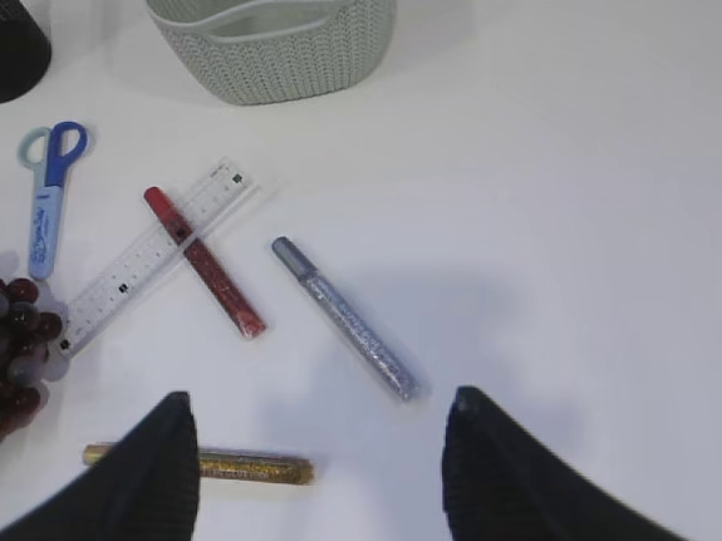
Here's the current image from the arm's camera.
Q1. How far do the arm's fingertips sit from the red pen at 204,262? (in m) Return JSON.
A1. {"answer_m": 0.273}

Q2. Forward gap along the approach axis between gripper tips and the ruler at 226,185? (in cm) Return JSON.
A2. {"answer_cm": 28.2}

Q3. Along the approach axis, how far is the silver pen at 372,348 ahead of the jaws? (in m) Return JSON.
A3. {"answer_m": 0.197}

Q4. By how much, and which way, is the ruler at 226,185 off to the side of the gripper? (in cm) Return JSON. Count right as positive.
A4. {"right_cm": -5.2}

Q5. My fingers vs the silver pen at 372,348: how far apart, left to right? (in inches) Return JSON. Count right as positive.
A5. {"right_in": 1.3}

